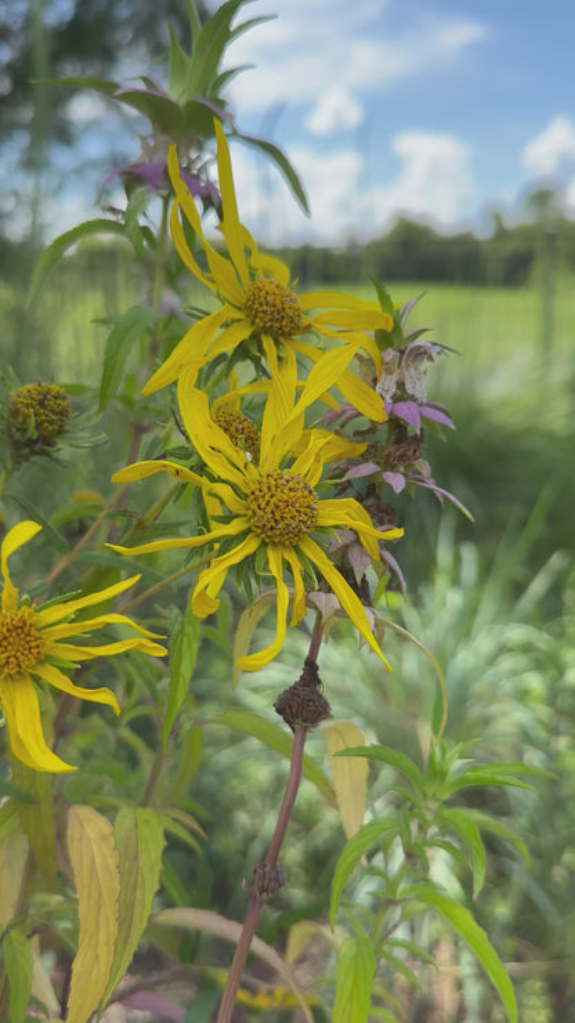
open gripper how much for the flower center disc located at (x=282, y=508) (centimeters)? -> roughly 1.6 cm
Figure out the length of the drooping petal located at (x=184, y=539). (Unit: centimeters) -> roughly 3.0 cm
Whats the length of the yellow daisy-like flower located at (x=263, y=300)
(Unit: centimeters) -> roughly 6.9 cm
